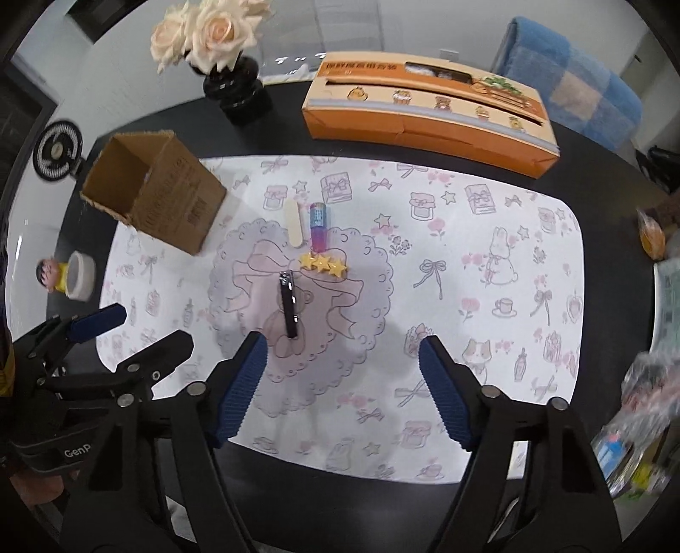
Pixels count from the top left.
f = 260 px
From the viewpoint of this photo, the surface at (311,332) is 28.7 cm away.
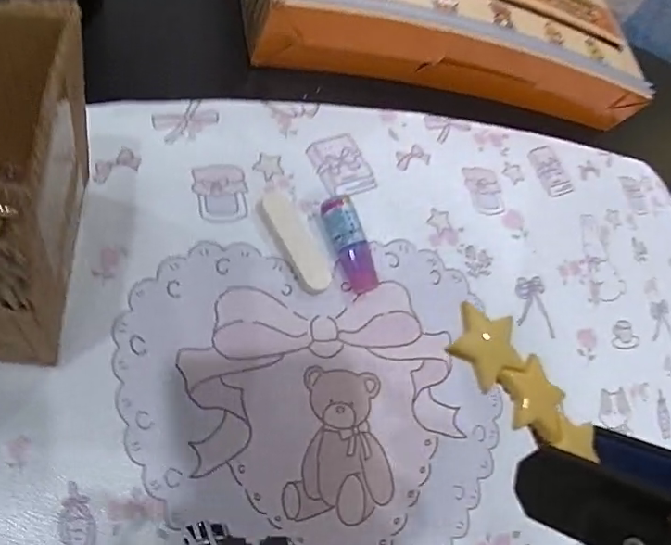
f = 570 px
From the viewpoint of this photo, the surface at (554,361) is 37.3 cm away.
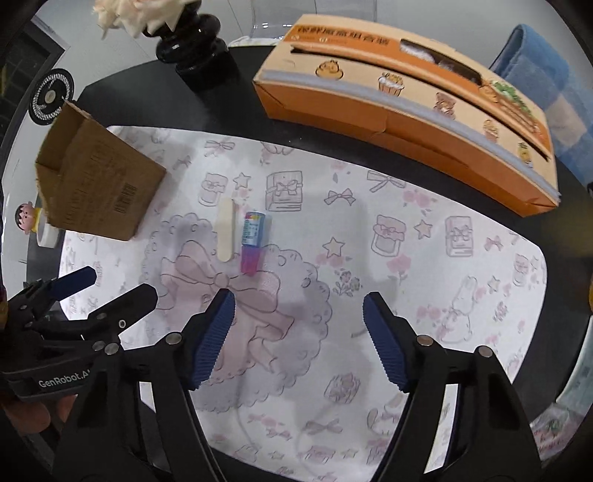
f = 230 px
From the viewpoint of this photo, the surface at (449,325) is 18.0 cm away.
